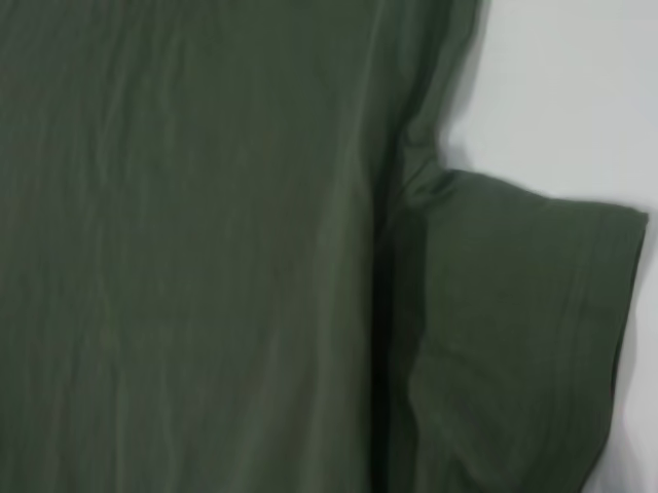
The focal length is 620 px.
Find the distance between point (199,332) and the camera.
(A) 32.4 cm
(B) 63.1 cm
Answer: A
Tell me how far it is between point (316,245) and point (199,332).
(A) 8.0 cm
(B) 3.9 cm
Answer: A
Estimate how far point (469,277) lies from point (573,366) in the physical scene.
(A) 1.1 cm
(B) 2.4 cm
(C) 0.5 cm
(D) 5.2 cm
Answer: D
For this image, determine the depth of point (256,196).
(A) 11.8 cm
(B) 19.7 cm
(C) 7.1 cm
(D) 33.0 cm
Answer: D
Point (291,173) is how far from the camera?
(A) 32.2 cm
(B) 21.9 cm
Answer: A
what is distance of point (469,277) to the camera
(A) 42.3 cm
(B) 25.1 cm
(C) 71.2 cm
(D) 14.9 cm
Answer: B
How much farther from the camera is point (316,245) than point (573,366)?
(A) 7.7 cm
(B) 11.3 cm
Answer: A
